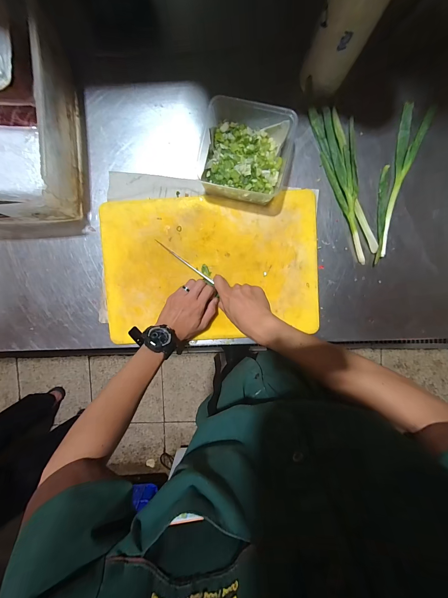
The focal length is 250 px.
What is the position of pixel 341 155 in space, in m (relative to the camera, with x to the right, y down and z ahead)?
(0.233, -0.284, 0.505)

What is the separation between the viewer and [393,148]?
1.676 feet

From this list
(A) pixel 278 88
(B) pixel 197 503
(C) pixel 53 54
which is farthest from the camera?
(A) pixel 278 88

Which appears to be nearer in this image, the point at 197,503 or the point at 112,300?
the point at 197,503

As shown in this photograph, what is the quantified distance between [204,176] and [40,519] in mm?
532

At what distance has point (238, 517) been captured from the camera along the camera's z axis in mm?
218

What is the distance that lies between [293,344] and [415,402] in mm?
154

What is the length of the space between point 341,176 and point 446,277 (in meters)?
0.306

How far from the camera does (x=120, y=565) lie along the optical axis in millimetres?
207

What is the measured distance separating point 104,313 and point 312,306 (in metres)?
0.441

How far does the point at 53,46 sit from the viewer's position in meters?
0.462

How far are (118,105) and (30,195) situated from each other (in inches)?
10.14

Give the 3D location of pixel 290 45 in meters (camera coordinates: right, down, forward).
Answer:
(0.152, -0.580, 0.585)

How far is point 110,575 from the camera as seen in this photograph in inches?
7.89

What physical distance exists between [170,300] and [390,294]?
46.3 cm

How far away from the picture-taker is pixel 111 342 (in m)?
0.556

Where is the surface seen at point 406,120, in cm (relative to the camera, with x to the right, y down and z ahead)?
(36.5, -35.6, 50.9)

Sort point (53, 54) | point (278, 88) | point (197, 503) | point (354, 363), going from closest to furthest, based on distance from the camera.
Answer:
point (197, 503) < point (354, 363) < point (53, 54) < point (278, 88)

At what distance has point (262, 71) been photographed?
2.012 feet

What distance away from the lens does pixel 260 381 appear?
0.450 m

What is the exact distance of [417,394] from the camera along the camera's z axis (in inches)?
11.70

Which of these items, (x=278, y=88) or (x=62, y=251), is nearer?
(x=62, y=251)

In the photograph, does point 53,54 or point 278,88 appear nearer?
point 53,54
